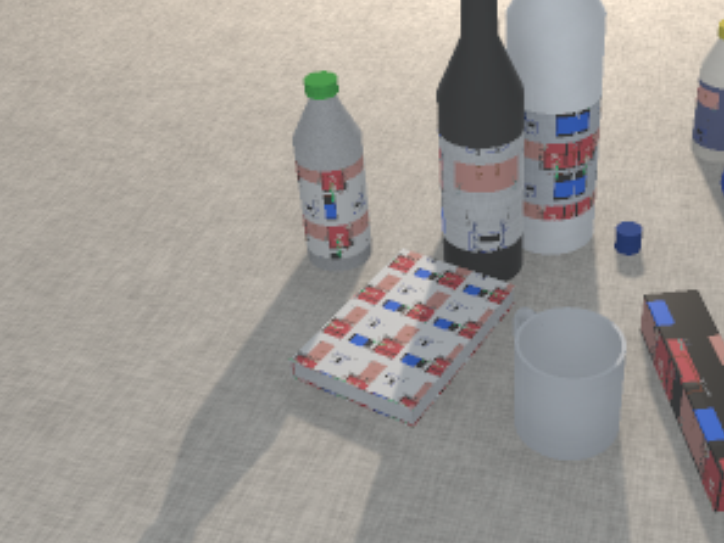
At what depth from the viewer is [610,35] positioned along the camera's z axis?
4.494 feet

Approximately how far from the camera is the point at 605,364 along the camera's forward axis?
80.6 cm

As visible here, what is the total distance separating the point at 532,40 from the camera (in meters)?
0.862

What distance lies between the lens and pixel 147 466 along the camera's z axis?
32.26 inches

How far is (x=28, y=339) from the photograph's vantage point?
0.955m

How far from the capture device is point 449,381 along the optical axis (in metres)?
0.863

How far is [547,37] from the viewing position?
2.803 feet

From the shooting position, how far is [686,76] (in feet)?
4.132

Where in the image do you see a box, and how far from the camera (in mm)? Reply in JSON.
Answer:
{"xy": [713, 402], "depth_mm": 759}

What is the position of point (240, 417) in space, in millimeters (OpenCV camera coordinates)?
(-98, 118, 852)
